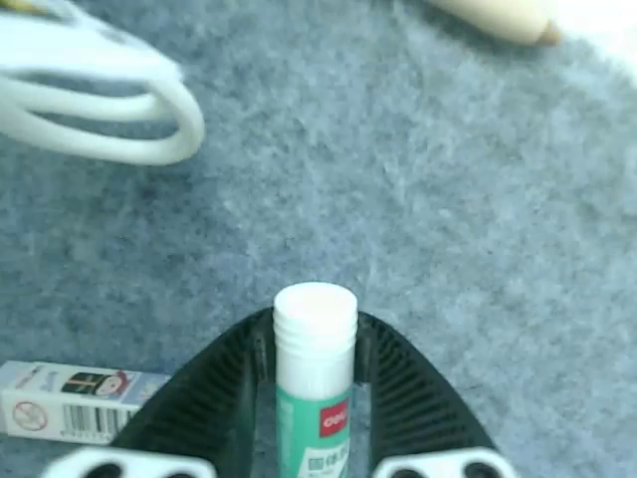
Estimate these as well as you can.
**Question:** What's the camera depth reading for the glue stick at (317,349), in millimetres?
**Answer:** 110 millimeters

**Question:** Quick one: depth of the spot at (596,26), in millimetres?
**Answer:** 117 millimeters

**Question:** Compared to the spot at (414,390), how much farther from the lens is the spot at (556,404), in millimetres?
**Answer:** 49 millimeters

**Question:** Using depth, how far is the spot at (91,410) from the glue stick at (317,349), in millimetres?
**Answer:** 70 millimeters

